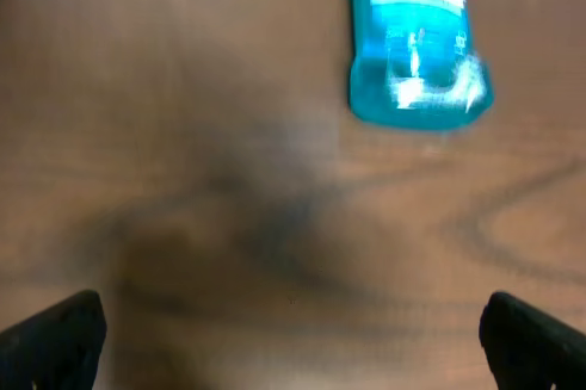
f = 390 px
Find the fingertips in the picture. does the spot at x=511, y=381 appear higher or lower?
lower
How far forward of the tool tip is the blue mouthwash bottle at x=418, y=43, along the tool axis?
0.148 m
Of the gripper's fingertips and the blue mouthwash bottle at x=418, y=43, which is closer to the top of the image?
the blue mouthwash bottle at x=418, y=43
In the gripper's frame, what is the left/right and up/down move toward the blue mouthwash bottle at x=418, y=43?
right: 0.071 m, then up: 0.045 m
